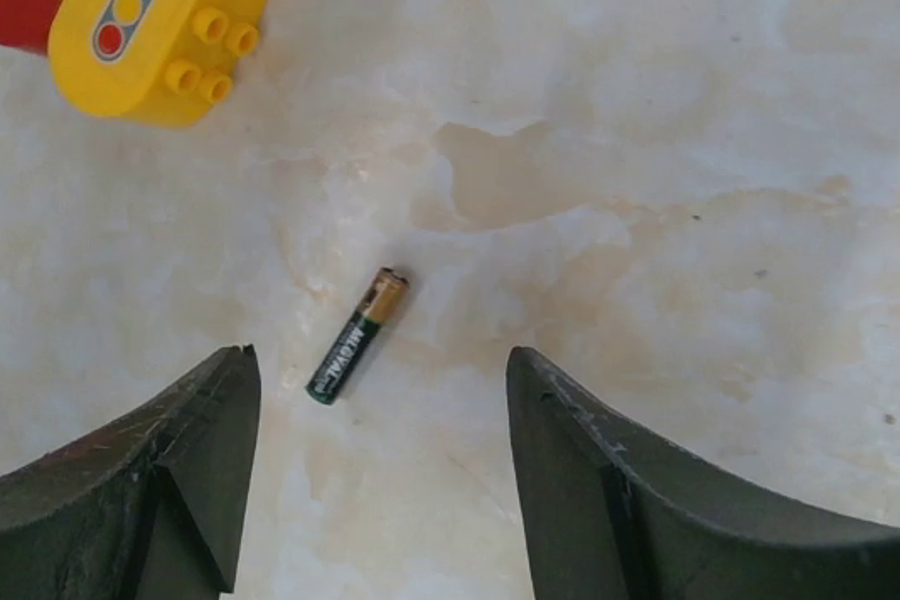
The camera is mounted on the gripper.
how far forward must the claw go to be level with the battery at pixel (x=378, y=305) 3.9 centimeters
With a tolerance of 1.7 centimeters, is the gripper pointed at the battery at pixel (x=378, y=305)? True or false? false
